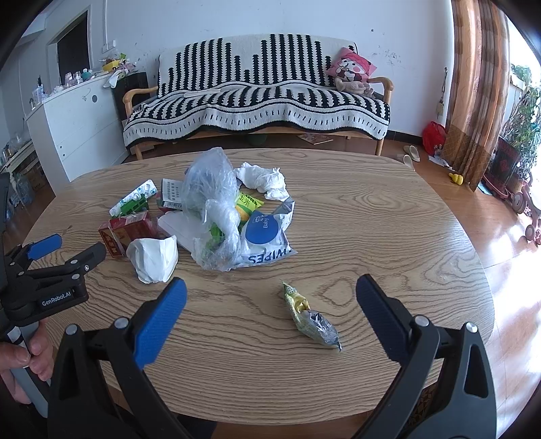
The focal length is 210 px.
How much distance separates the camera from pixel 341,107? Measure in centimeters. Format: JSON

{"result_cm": 94.9}

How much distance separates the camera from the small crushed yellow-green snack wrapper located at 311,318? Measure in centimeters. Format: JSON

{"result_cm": 19.3}

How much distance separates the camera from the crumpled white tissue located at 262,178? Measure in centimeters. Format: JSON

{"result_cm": 36.0}

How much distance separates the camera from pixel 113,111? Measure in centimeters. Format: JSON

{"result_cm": 122.7}

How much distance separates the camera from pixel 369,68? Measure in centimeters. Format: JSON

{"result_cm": 110.0}

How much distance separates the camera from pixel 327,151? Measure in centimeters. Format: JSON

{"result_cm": 50.1}

